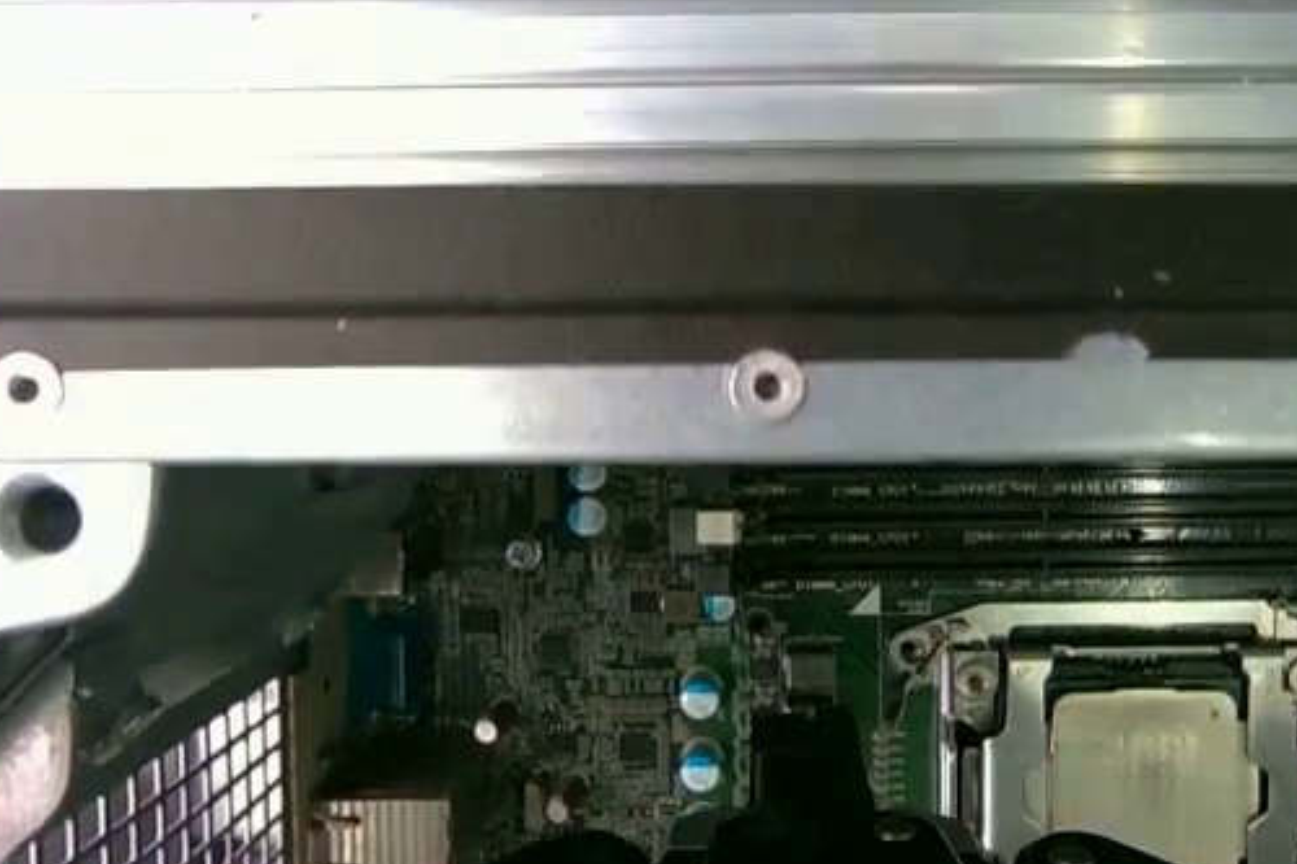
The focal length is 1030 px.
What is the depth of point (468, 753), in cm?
20.8
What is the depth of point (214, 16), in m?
0.244
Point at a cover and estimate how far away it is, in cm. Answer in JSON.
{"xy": [958, 688], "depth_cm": 21.0}
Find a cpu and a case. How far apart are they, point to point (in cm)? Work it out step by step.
Cpu: pixel (1163, 761), depth ≈ 20.9 cm
Case: pixel (750, 385), depth ≈ 6.9 cm
Difference in the image plane ≈ 11.8 cm
Depth difference = 20.9 - 6.9 = 14.0 cm
Straight-line distance = √(difference in the image plane² + depth difference²) = √(11.8² + 14.0²) = 18.3 cm
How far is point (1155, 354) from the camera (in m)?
0.069
